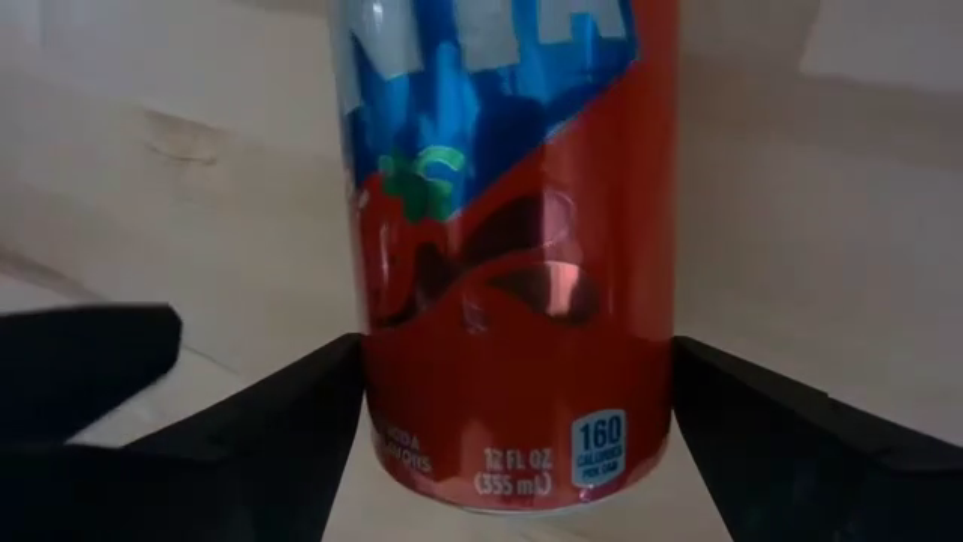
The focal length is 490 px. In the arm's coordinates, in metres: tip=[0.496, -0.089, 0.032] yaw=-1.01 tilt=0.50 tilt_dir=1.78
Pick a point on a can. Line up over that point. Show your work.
Can: at (506, 95)
Going straight down, the gripper lands at: (530, 361)
Gap right in the picture: about 0.007 m (measured parallel to the ground, though from here the point appears left of the landing spot)
Gap up in the picture: about 0.052 m
Picture right, in the arm's axes = (cos(yaw), sin(yaw)) = (cos(-1.01), sin(-1.01)) = (0.532, -0.847)
Picture up, in the arm's axes = (-sin(yaw), cos(yaw)) = (0.847, 0.532)
Move = gap right * picture right + gap up * picture up = 0.007 * (0.532, -0.847) + 0.052 * (0.847, 0.532) = (0.048, 0.022) m
Goal = tip + move = (0.496, -0.089) + (0.048, 0.022) = (0.544, -0.067) m
Length of the move = sqrt(0.048^2 + 0.022^2) = 0.053 m
Lined up to begin with (within 0.02 m)? 0.053 >= 0.02, so no
